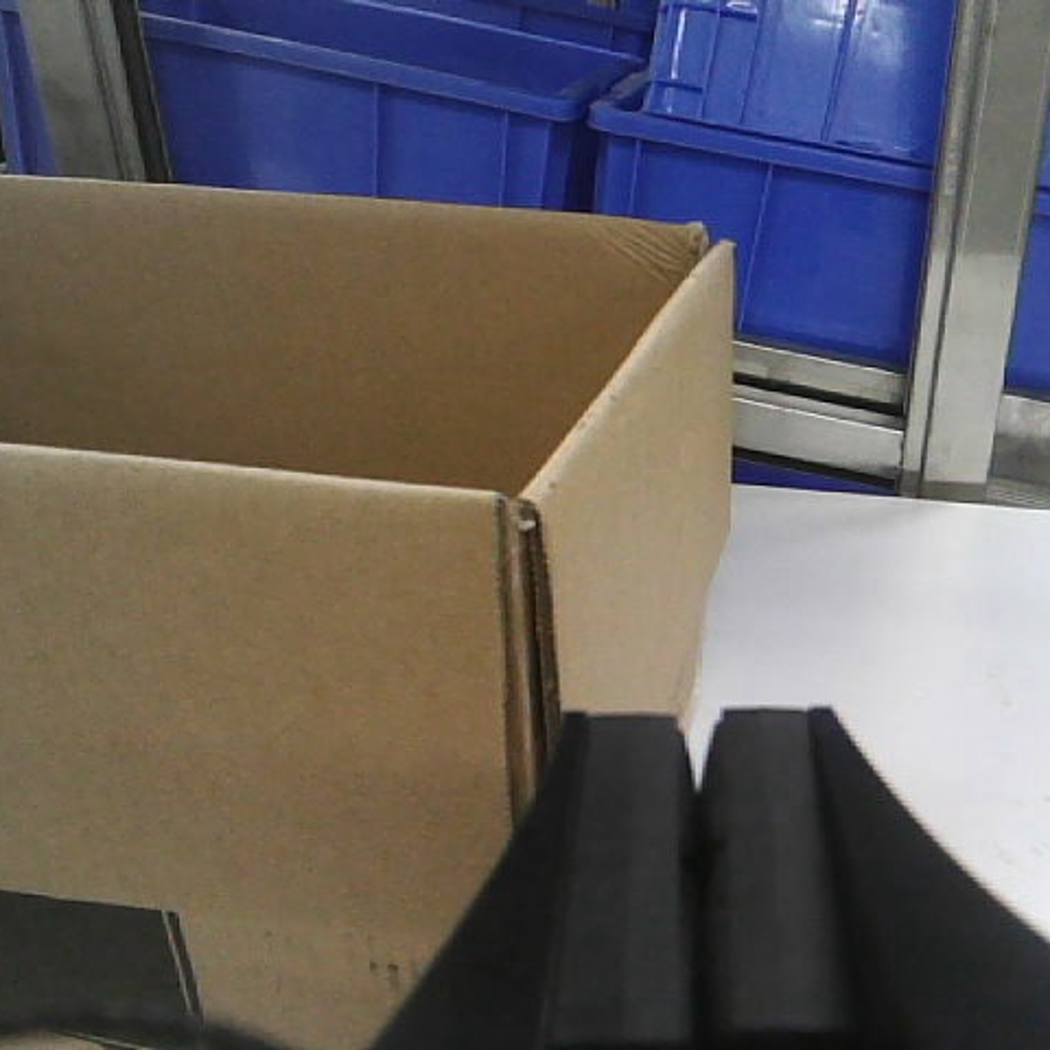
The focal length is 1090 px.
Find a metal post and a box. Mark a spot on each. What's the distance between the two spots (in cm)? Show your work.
Metal post: pixel (1007, 42), depth ≈ 68.6 cm
Box: pixel (434, 464), depth ≈ 53.2 cm
Offset across the image ≈ 41.8 cm
Depth offset = 68.6 - 53.2 = 15.4 cm
Total distance = sqrt(offset across the image^2 + depth offset^2) = sqrt(41.8^2 + 15.4^2) = 44.5 cm
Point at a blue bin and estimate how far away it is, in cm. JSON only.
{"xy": [827, 224], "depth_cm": 81.0}
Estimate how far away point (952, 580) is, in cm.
70.5
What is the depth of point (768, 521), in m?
0.768
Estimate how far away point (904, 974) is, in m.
0.068
